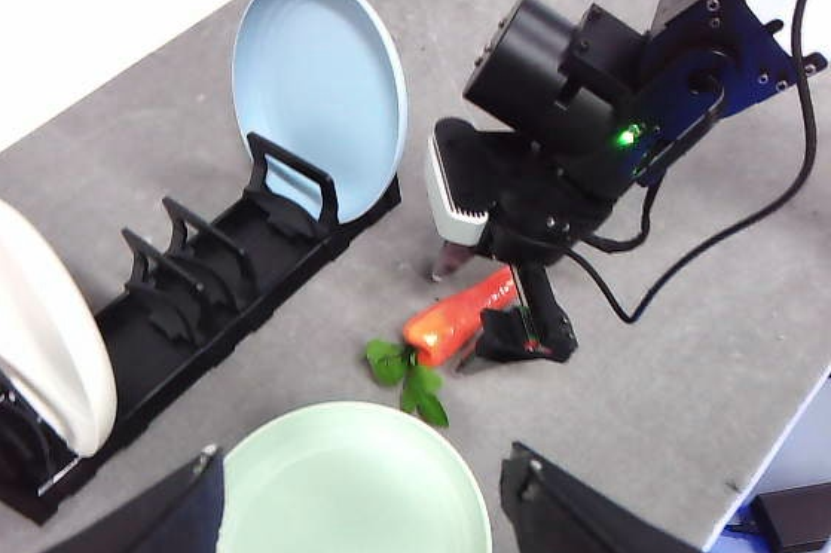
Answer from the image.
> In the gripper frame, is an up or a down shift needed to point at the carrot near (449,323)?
down
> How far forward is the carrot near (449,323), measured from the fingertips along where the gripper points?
36.1 cm
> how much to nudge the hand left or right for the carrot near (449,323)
6.3 cm to the right
